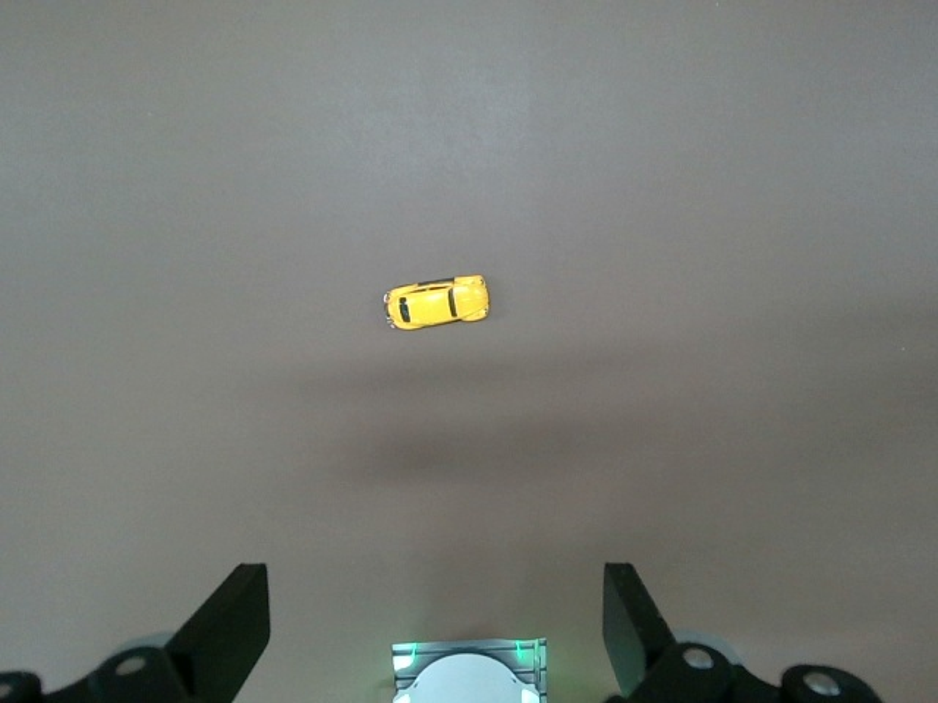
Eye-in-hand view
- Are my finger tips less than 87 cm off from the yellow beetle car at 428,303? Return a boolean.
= true
